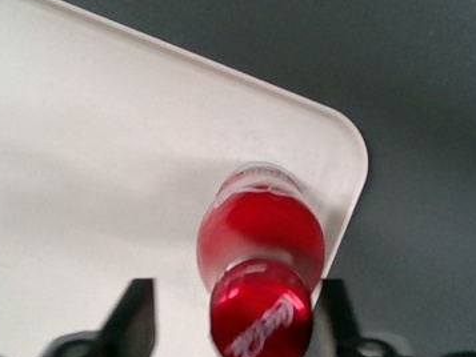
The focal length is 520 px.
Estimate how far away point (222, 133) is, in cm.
31.2
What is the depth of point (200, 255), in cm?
19.3
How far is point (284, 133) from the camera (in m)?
0.31
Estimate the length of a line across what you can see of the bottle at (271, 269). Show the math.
Real size ≈ 4.3 cm
Edge pixels: (199, 269), (322, 269)
Apparent size = 322 − 199 = 123 px
